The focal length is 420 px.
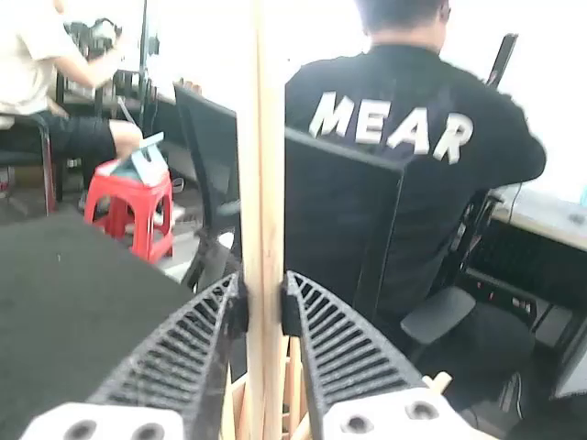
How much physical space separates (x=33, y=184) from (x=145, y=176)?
0.599 m

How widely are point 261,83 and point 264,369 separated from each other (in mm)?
90

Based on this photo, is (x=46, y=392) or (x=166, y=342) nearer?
(x=166, y=342)

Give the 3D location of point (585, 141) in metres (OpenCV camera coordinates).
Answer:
(0.898, -0.219, 1.256)

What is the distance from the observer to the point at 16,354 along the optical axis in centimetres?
35.3

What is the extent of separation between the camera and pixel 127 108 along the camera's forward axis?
5.176 ft

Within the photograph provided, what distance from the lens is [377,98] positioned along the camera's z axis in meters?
0.581

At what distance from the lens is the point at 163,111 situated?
1678mm

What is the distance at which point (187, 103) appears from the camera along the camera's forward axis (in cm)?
62.6

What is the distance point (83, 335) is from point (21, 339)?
0.162ft

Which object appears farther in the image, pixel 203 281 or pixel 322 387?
pixel 203 281

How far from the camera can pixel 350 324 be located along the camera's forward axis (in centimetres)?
10.3

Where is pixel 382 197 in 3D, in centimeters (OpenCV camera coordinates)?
(11.4, -2.0, 50.0)

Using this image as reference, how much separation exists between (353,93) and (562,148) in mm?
1033

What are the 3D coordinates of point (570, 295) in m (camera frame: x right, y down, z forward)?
(0.725, 0.209, 1.069)

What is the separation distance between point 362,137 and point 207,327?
51.1 centimetres

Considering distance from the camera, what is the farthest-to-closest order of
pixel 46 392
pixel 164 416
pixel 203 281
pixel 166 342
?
1. pixel 203 281
2. pixel 46 392
3. pixel 166 342
4. pixel 164 416

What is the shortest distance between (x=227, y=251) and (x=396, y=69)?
0.381 meters

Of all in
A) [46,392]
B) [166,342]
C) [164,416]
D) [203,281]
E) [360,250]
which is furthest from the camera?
[203,281]

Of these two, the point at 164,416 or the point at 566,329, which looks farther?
the point at 566,329

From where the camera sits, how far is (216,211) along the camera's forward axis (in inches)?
26.46

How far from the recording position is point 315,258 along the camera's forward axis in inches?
22.82

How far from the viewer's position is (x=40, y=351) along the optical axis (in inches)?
14.21
